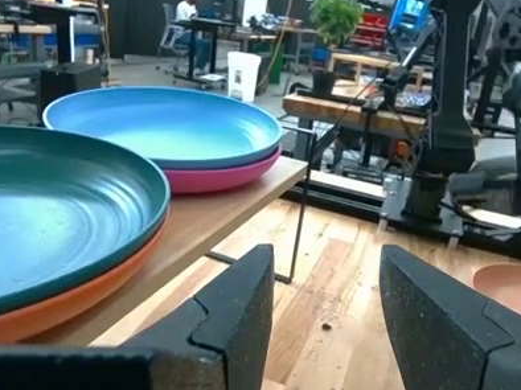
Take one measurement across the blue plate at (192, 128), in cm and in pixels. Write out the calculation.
Physical size ≈ 18.9 cm
Opposite edges: (43, 118), (279, 137)
Size in the image = √((279 − 43)² + (137 − 118)²) = 237 px
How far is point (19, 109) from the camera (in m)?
3.433
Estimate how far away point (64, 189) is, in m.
0.266
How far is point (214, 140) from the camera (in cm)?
40.9
